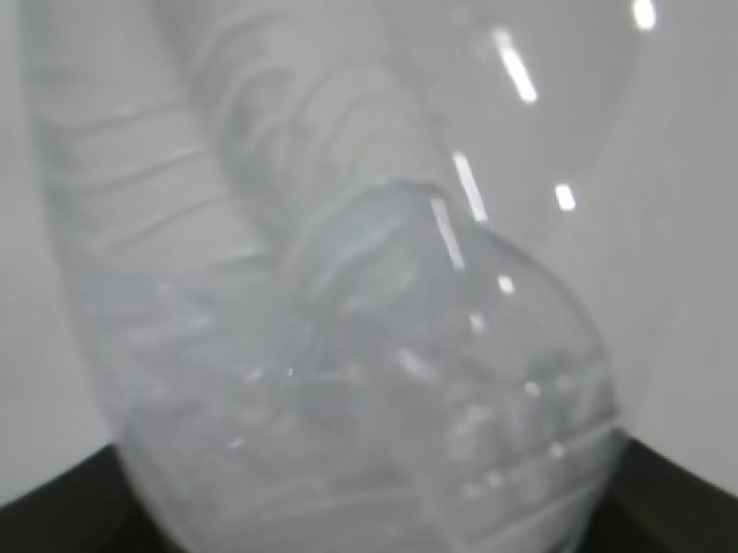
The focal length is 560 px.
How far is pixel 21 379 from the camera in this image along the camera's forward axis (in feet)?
0.95

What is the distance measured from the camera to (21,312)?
0.30 meters

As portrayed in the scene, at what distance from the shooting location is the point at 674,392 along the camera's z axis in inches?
13.76

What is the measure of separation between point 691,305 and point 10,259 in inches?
15.50

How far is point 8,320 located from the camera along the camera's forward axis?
29.2 centimetres

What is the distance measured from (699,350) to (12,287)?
0.40m

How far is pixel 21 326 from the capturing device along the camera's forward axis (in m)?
0.30

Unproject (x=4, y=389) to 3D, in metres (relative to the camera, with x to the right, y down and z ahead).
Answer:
(-0.180, 0.066, 0.279)

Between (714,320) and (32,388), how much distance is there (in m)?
0.39

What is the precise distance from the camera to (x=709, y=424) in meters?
0.34

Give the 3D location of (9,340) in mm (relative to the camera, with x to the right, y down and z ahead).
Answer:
(-183, 43, 289)

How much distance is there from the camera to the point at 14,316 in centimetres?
29.6

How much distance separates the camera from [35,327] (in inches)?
12.02

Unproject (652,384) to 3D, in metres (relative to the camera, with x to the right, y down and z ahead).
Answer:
(0.173, 0.079, 0.352)

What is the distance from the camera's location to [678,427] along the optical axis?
34.5cm
